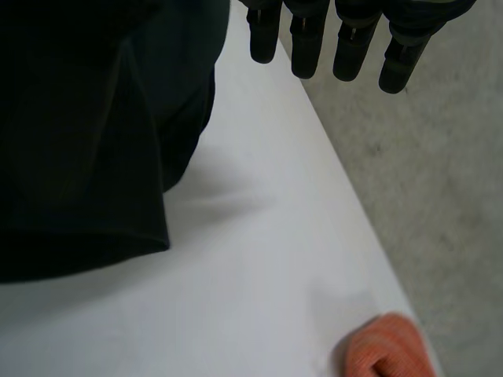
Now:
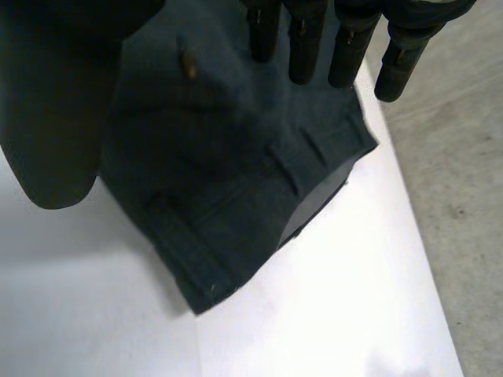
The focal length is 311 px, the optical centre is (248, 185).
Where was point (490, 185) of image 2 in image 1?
[397, 120]
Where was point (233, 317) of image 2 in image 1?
[157, 267]
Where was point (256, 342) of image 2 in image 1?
[188, 287]
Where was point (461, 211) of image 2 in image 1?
[378, 148]
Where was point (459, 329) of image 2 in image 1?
[394, 253]
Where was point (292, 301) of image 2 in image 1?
[222, 247]
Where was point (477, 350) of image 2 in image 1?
[410, 266]
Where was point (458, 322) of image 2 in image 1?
[392, 247]
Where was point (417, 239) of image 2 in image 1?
[346, 182]
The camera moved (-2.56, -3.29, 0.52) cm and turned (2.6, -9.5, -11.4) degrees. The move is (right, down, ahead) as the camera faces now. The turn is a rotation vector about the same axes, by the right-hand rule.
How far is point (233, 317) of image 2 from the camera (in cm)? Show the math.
In image 1: (157, 267)
Lens distortion: small
With the camera's turn undone = (157, 267) rotated by (-2.6, 9.5, 11.4) degrees = (195, 265)
Shift in y = 265 - 317 = -52 px
Pixels from centre = 265 - 185 = 80 px
Depth = (focal length * move down - pixels from centre * move ahead) / shift = (311 * (-3.29) - 80 * 0.52) / (-52) = (-1023.19 - 41.6) / (-52) = -1064.79 / (-52) = 20.5 cm
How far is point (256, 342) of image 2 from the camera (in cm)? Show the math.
In image 1: (188, 287)
Lens distortion: small
With the camera's turn undone = (188, 287) rotated by (-2.6, 9.5, 11.4) degrees = (219, 291)
Shift in y = 291 - 342 = -51 px
Pixels from centre = 291 - 185 = 106 px
Depth = (focal length * move down - pixels from centre * move ahead) / shift = (311 * (-3.29) - 106 * 0.52) / (-51) = (-1023.19 - 55.12) / (-51) = -1078.31 / (-51) = 21.1 cm
